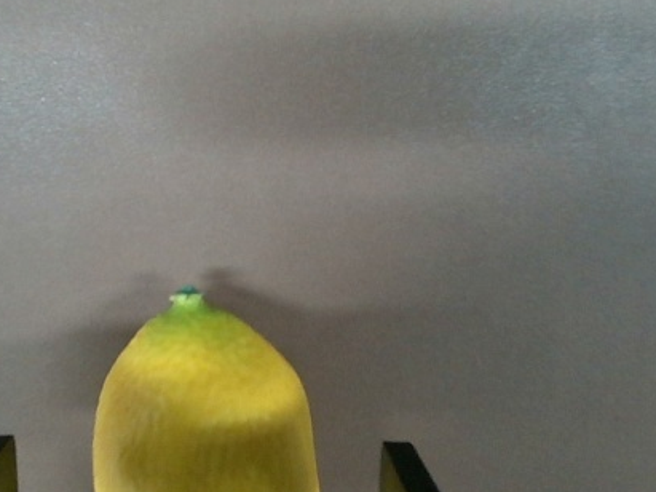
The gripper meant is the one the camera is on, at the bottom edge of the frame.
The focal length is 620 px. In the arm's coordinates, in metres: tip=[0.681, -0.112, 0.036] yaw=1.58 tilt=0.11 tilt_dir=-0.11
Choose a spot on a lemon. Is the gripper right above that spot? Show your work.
Lemon: at (206, 473)
Going straight down, the gripper lands at: (199, 470)
Gap right in the picture ≈ 0.004 m
Gap up in the picture ≈ 0.010 m
Picture right, in the arm's axes = (cos(yaw), sin(yaw)) = (cos(1.58), sin(1.58)) = (-0.009, 1.000)
Picture up, in the arm's axes = (-sin(yaw), cos(yaw)) = (-1.000, -0.009)
Move = gap right * picture right + gap up * picture up = 0.004 * (-0.009, 1.000) + 0.010 * (-1.000, -0.009) = (-0.010, 0.004) m
Goal = tip + move = (0.681, -0.112) + (-0.010, 0.004) = (0.671, -0.108) m
Length of the move = sqrt((-0.010)^2 + 0.004^2) = 0.011 m
Lined up (within 0.02 m)? 0.011 < 0.02, so yes
